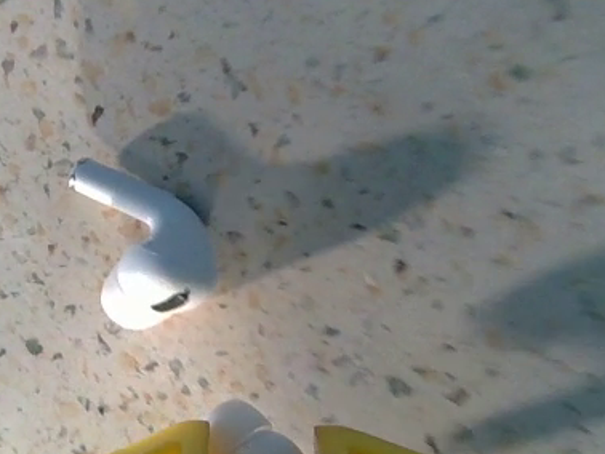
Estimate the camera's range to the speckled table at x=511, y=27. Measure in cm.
9.7 cm from the camera.

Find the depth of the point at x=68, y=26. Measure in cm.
10.9 cm.

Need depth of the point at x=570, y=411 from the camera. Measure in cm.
10.4 cm from the camera.

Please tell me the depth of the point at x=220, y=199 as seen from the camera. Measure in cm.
10.9 cm or so.

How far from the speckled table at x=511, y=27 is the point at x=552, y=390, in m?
0.058 m or so.

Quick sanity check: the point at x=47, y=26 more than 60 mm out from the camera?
yes

